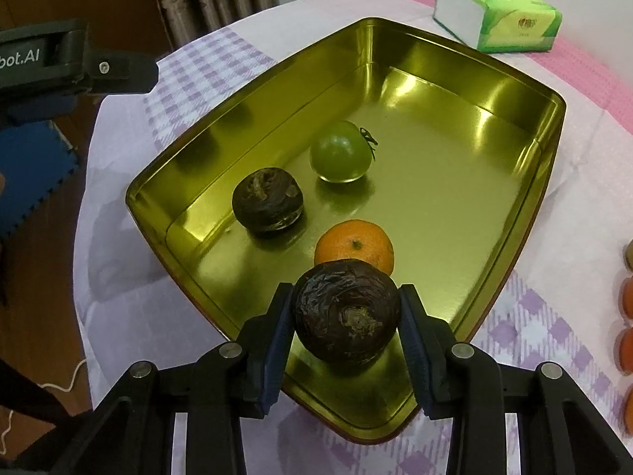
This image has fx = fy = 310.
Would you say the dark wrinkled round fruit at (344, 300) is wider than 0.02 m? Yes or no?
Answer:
yes
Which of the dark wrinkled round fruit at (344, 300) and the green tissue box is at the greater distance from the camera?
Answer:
green tissue box
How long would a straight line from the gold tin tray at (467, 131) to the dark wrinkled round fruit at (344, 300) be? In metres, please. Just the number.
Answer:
0.169
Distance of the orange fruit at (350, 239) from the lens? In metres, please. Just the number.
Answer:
0.140
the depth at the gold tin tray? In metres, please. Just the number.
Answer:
0.211
